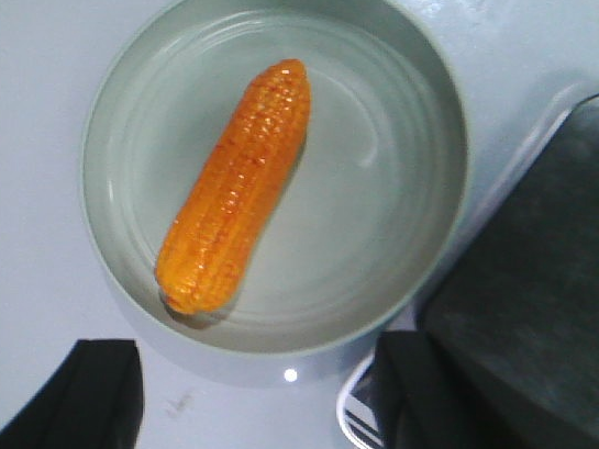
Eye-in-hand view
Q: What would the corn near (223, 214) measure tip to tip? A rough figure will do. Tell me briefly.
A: Roughly 13 cm at its longest.
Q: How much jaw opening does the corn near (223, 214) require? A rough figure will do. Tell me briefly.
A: Around 4 cm across.
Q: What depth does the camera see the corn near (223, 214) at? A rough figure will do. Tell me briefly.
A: It's roughly 25 cm from the lens.
